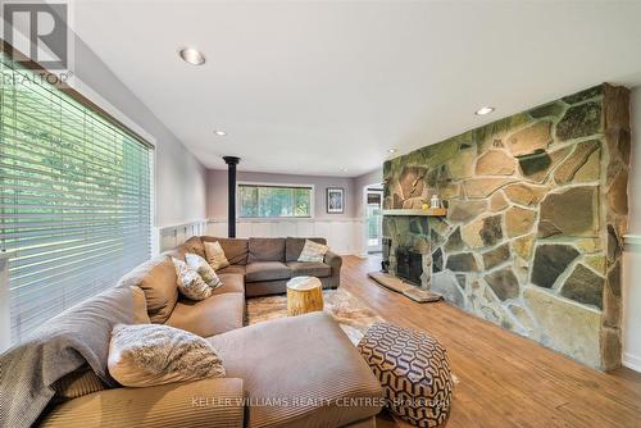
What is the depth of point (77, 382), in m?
0.83
